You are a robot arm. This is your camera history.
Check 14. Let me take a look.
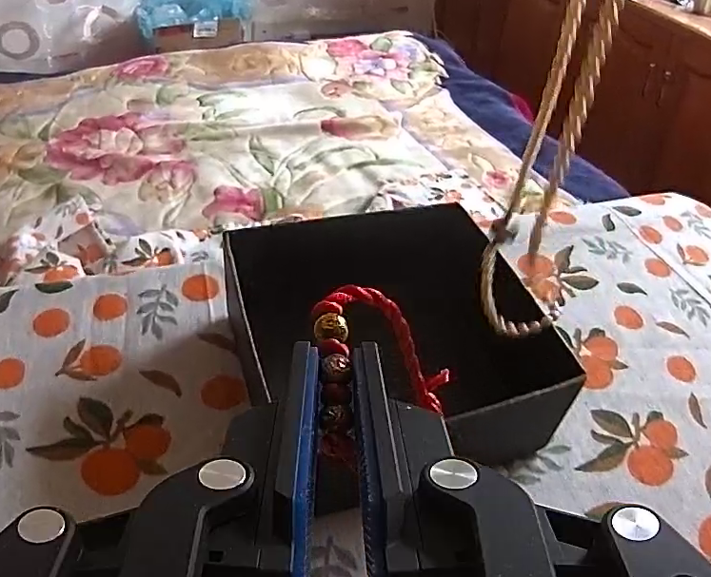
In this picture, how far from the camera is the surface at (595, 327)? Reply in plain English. Roughly 329 millimetres from the viewpoint.
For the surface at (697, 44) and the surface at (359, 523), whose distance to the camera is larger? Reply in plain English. The surface at (697, 44) is more distant.
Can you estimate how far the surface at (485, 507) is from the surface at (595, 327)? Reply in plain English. 285 millimetres
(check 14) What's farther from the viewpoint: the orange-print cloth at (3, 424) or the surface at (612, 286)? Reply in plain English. The surface at (612, 286), it's more distant.
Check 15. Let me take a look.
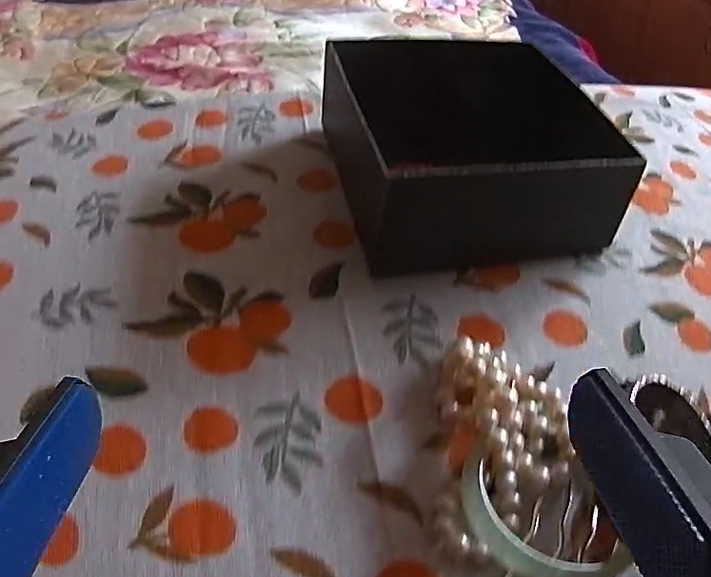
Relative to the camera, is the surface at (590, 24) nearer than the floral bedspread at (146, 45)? No
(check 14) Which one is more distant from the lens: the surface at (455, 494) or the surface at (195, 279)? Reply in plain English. The surface at (195, 279).
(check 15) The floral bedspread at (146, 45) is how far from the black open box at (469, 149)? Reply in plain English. It comes to 972 millimetres.
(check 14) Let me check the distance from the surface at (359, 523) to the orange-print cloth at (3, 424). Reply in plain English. Somewhere around 171 millimetres.
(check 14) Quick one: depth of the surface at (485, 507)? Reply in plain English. I'd estimate 74 millimetres.
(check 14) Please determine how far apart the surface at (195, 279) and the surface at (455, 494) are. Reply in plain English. Roughly 273 millimetres.
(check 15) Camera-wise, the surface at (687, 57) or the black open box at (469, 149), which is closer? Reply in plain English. The black open box at (469, 149) is closest.
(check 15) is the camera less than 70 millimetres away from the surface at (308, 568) No
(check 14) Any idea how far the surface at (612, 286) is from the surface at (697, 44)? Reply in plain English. Estimated: 1208 millimetres.
